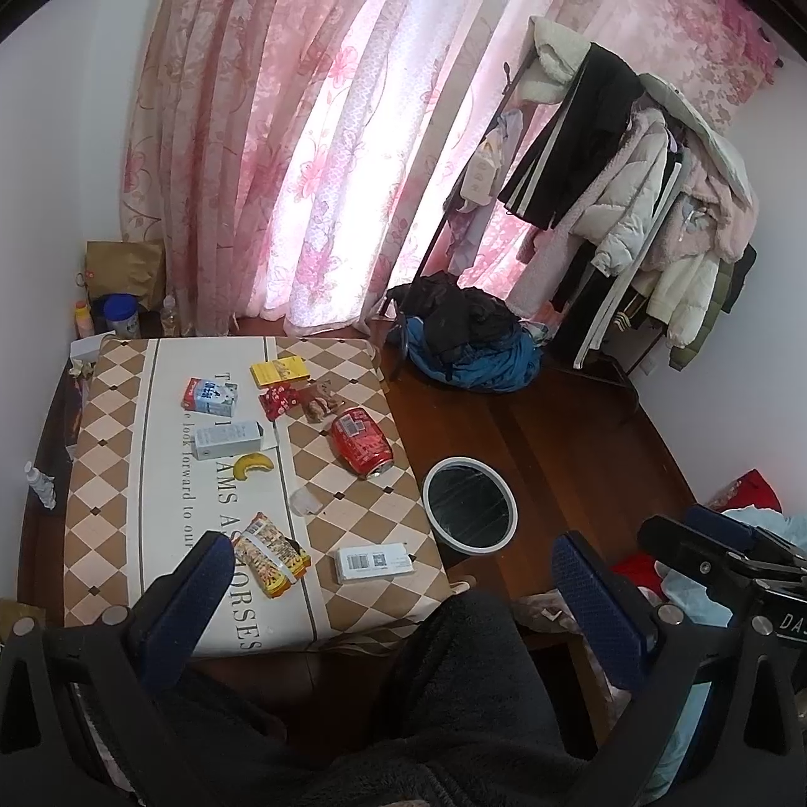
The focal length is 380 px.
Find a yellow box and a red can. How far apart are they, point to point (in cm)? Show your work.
Yellow box: pixel (278, 371), depth ≈ 67.2 cm
Red can: pixel (360, 441), depth ≈ 58.5 cm
Difference across the image ≈ 20.1 cm
Depth difference = 67.2 − 58.5 = 8.7 cm
Total distance = √(difference across the image² + depth difference²) = √(20.1² + 8.7²) = 21.9 cm
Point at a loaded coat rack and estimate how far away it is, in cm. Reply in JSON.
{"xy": [625, 186], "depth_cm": 83.8}
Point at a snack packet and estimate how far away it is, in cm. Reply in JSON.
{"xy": [271, 561], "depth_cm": 43.6}
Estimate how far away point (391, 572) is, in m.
0.481
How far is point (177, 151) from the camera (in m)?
0.685
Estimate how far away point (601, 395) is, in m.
1.888
